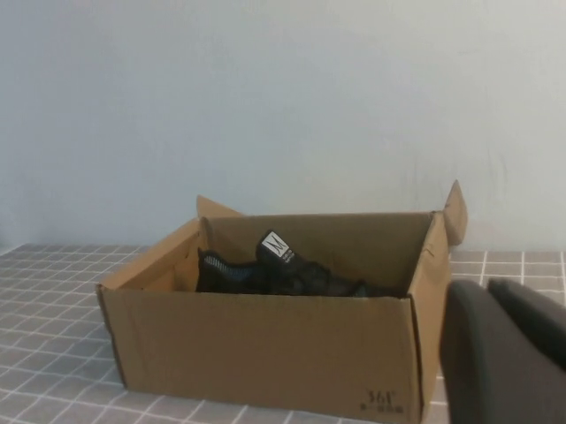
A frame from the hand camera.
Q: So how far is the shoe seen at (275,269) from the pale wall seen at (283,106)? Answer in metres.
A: ~0.307 m
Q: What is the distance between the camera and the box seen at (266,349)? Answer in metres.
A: ~0.491 m
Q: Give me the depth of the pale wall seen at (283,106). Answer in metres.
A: ~0.811 m
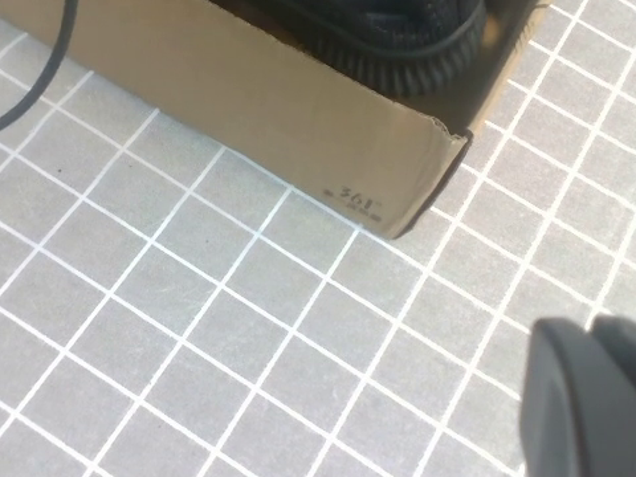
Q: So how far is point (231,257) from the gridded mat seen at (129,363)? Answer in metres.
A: ~0.084 m
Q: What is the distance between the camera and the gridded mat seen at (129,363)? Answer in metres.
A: ~0.425 m
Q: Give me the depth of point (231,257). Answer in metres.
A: ~0.461 m
